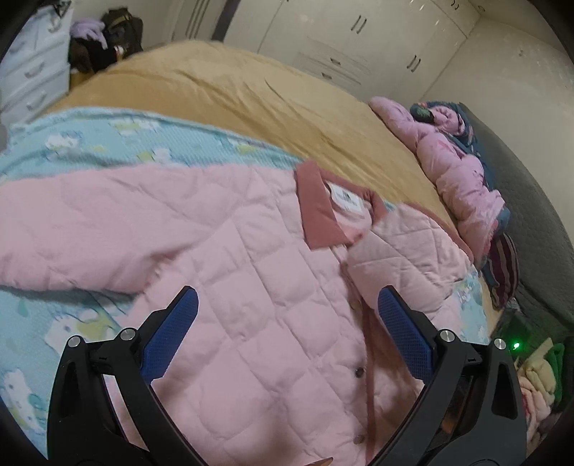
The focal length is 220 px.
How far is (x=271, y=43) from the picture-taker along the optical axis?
1.67 metres

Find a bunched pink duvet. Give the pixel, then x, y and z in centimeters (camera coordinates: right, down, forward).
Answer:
[456, 169], at (79.7, -28.1, 78.8)

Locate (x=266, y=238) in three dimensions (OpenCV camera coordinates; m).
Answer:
(-0.026, 0.013, 0.290)

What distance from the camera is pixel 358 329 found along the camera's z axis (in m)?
0.27

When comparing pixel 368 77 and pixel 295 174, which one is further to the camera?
pixel 368 77

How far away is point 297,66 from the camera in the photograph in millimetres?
1890

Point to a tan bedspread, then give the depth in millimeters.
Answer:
(233, 90), 575 millimeters

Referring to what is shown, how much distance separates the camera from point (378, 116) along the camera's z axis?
4.298ft

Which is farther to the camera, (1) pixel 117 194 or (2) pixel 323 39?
(2) pixel 323 39

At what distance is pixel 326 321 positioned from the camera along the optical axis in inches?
10.23

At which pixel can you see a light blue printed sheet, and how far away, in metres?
(108, 136), 0.276 metres

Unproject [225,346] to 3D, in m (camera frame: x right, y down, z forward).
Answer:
(-0.061, 0.117, 0.191)

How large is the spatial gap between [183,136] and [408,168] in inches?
36.72

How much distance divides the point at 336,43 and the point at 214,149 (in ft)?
7.49

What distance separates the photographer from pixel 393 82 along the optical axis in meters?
1.95

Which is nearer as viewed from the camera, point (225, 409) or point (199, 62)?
point (225, 409)

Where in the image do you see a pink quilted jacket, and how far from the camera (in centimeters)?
(233, 233), 26.7 centimeters

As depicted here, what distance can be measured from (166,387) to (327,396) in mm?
170

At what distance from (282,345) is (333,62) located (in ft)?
8.38

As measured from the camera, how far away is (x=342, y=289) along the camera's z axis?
0.30 metres

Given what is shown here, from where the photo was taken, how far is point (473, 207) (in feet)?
2.22
